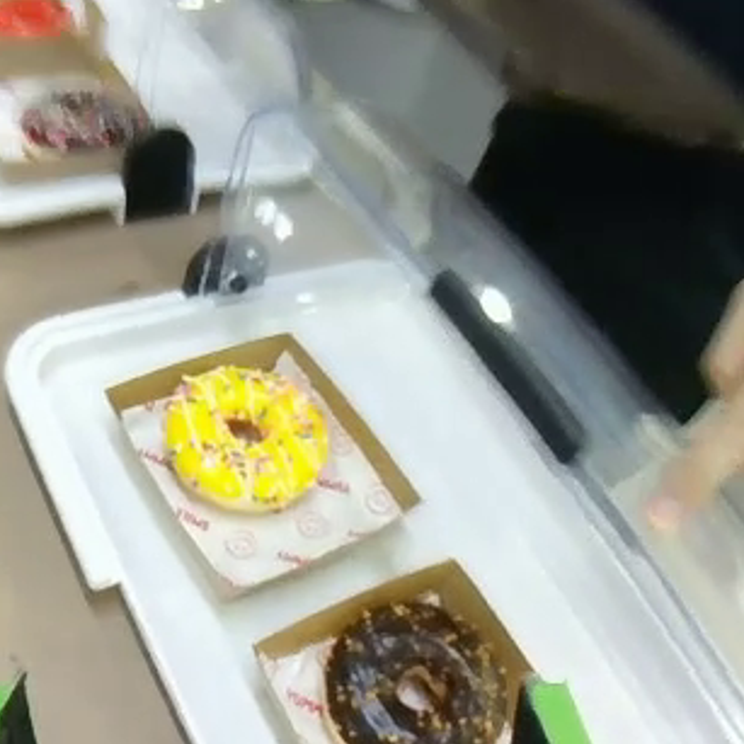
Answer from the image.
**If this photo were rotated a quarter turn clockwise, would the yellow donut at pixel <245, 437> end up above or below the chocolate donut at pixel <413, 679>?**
above

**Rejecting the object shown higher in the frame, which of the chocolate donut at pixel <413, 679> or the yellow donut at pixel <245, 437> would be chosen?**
the chocolate donut

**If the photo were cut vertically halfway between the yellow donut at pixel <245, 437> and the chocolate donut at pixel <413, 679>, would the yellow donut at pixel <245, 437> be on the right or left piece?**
left

